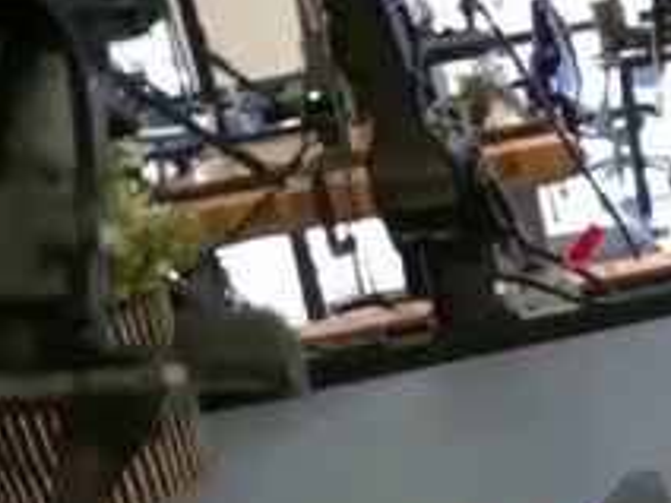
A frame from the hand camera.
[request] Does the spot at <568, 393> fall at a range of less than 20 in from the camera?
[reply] No.
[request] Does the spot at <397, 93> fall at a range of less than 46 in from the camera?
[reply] Yes.
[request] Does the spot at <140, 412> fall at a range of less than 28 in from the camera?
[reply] Yes.
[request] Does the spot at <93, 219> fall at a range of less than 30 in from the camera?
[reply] Yes.
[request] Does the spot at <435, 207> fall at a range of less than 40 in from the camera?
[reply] Yes.
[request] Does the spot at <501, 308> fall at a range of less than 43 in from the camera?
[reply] Yes.
